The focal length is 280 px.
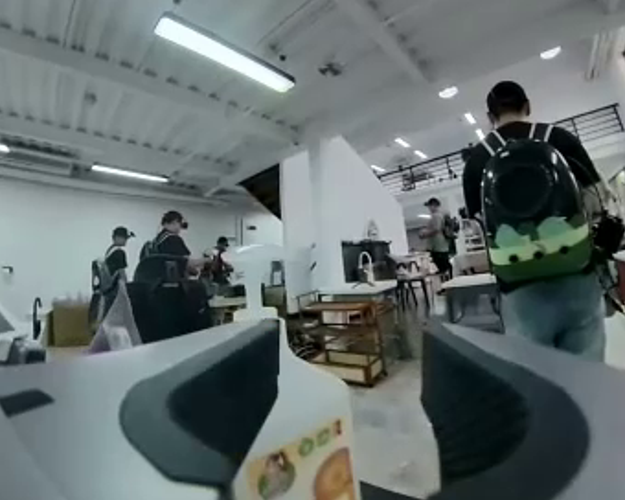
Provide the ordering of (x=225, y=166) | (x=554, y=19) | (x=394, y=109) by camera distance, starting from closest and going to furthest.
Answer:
(x=554, y=19) < (x=394, y=109) < (x=225, y=166)

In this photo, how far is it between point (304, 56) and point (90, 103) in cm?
263.6

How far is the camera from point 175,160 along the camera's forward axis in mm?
4291

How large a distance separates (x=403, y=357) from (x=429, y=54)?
3.120 meters

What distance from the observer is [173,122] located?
10.824ft

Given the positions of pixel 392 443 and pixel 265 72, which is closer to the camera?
pixel 392 443

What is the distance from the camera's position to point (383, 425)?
1660 millimetres

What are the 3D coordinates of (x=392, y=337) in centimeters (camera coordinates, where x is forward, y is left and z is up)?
(272.1, -77.7, -89.1)

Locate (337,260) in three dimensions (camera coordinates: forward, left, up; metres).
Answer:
(3.447, -0.304, -0.130)

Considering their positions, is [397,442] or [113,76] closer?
[397,442]

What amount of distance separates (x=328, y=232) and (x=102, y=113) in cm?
327.1

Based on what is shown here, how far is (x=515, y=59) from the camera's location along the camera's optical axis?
1805mm

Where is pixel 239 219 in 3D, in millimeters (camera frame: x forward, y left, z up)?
(5639, 1490, 591)

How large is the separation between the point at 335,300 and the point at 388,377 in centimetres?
93.3

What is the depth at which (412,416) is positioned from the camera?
1.686 metres

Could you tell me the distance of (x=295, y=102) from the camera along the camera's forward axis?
307.2 centimetres

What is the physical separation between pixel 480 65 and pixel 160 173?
4.804m

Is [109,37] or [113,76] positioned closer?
[109,37]

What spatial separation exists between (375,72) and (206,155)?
3.181 m

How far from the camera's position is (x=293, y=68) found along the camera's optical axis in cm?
244.8

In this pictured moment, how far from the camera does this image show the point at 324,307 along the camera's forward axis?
254.4 cm

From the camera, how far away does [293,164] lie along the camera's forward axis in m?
4.321

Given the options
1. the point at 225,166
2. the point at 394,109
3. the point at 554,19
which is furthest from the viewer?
the point at 225,166
